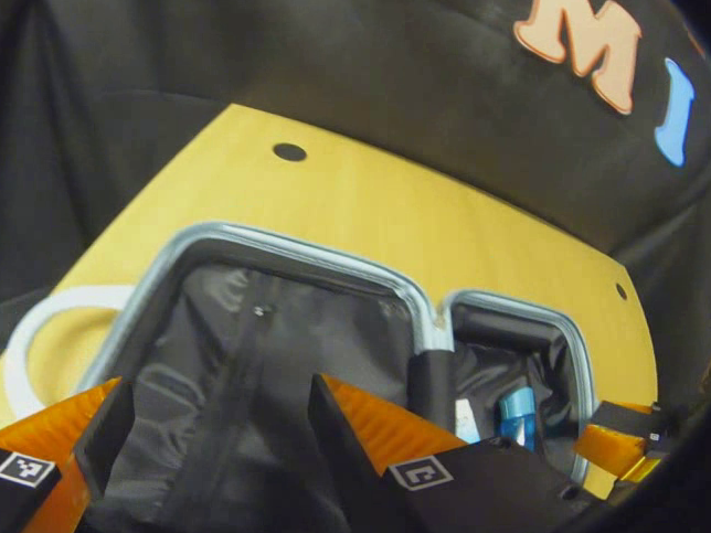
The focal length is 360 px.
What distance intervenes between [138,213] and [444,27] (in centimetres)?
54.0

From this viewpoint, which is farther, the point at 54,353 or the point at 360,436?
the point at 54,353

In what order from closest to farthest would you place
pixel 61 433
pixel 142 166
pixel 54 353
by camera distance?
pixel 61 433, pixel 54 353, pixel 142 166

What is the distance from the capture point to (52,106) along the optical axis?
40.6cm

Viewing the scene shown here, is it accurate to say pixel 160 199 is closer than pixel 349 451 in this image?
No

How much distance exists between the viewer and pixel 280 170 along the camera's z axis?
0.475m

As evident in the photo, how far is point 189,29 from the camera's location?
41.7cm

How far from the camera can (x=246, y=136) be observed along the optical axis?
0.511 m

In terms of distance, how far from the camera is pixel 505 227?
61.6 cm

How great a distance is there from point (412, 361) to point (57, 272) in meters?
0.850

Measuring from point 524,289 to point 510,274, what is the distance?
3.7 cm

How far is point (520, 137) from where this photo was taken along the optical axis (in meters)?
0.571

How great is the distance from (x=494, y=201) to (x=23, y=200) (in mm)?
955

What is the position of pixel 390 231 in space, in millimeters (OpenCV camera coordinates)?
(48, -52, 471)

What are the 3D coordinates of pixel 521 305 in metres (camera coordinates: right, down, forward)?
(0.179, 0.047, 0.342)

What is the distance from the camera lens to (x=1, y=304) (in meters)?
0.509

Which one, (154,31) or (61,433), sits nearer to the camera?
(61,433)

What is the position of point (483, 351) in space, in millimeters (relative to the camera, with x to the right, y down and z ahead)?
(146, 103, 363)

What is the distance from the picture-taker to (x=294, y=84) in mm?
523

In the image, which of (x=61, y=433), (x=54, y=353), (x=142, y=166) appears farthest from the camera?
(x=142, y=166)

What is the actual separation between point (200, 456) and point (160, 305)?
123mm

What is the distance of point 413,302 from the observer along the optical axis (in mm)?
301

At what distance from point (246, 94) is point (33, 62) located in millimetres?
408
